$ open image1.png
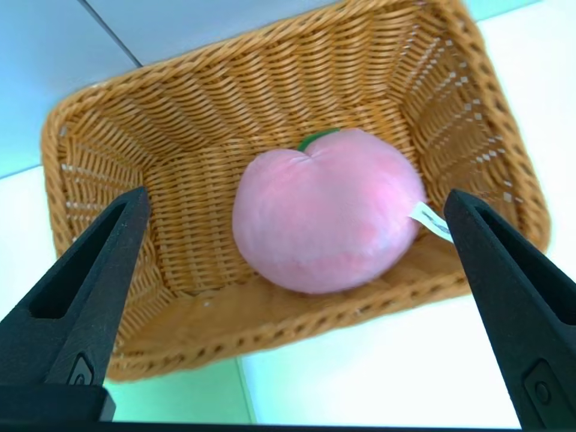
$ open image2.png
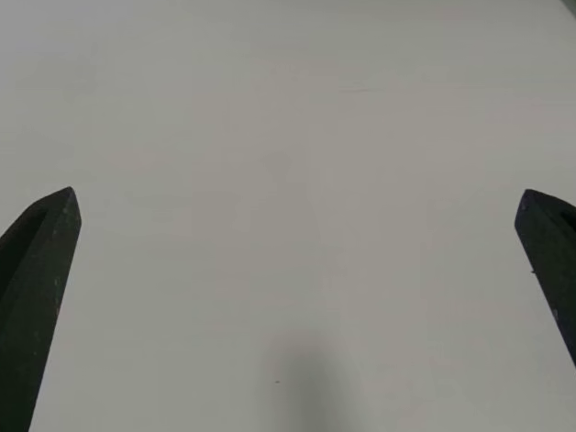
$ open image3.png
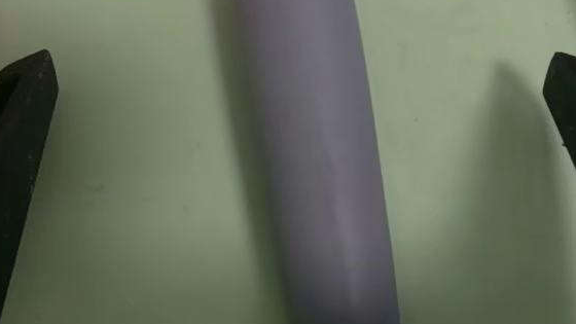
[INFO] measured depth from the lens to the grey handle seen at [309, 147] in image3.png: 11.7 cm
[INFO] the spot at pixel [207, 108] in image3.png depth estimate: 13.6 cm
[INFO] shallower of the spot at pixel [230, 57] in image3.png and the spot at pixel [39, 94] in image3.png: The spot at pixel [39, 94] in image3.png
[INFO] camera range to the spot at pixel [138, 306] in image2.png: 21.7 cm
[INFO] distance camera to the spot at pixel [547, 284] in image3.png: 13.1 cm
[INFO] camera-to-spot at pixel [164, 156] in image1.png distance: 33.5 cm
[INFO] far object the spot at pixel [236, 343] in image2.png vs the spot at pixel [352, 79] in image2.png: The spot at pixel [352, 79] in image2.png
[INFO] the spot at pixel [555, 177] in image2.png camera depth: 26.8 cm
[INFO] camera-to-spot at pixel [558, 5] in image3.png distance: 14.6 cm
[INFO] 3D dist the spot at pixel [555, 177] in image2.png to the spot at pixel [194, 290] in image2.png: 16.6 cm
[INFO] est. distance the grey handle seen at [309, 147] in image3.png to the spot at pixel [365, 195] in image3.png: 1.3 cm
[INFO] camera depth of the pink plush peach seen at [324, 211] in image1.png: 24.4 cm
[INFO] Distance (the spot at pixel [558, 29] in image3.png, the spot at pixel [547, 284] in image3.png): 5.4 cm
